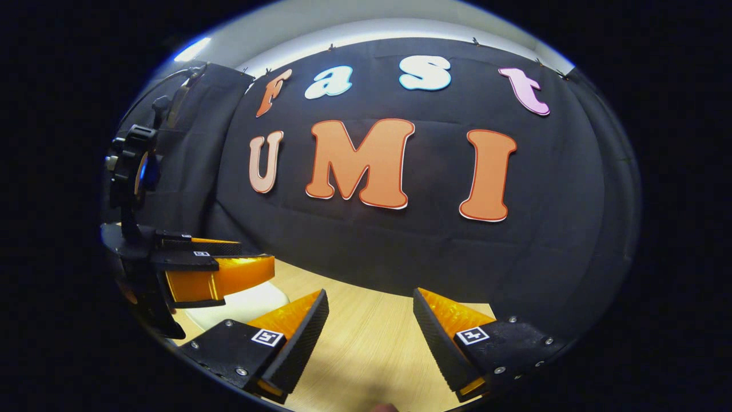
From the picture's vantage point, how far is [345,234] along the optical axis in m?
0.624

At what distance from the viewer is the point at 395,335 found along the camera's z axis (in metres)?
0.413

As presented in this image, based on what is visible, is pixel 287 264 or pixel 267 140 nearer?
pixel 267 140

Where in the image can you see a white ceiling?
[342, 23]

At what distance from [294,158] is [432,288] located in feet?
2.439

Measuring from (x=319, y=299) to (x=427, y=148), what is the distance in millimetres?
501

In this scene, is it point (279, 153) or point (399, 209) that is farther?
point (279, 153)

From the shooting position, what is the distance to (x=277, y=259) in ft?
2.586

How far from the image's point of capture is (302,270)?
74.3 centimetres

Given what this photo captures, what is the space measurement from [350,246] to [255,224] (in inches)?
20.26

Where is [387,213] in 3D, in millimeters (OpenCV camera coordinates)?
(54, 8, 556)

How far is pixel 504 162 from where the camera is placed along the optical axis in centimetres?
41.6

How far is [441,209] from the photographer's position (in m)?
0.504

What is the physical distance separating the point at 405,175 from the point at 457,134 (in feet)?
0.705

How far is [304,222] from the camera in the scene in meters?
0.673

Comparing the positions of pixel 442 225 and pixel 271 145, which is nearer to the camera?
pixel 442 225

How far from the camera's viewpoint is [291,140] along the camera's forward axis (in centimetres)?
64.6

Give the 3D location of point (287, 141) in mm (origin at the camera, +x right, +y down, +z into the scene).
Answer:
(-332, -322, 651)
